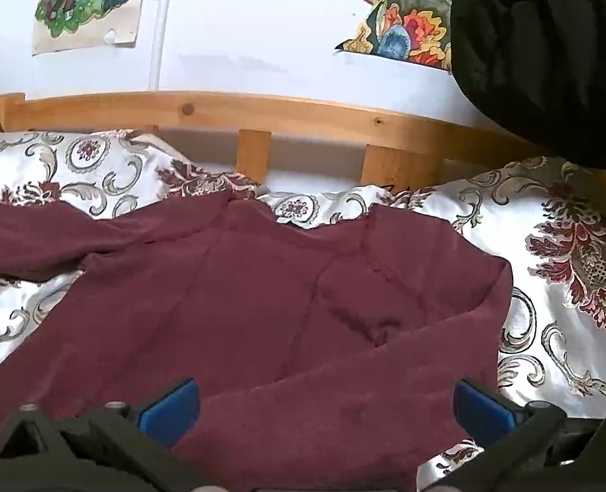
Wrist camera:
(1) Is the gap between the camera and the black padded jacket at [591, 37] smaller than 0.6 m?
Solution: yep
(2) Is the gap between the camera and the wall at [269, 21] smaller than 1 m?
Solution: yep
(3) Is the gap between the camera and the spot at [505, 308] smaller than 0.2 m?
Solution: nope
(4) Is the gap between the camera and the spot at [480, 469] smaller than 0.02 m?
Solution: nope
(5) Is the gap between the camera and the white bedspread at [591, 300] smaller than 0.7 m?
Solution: yep
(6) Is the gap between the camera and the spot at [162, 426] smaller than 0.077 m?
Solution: nope
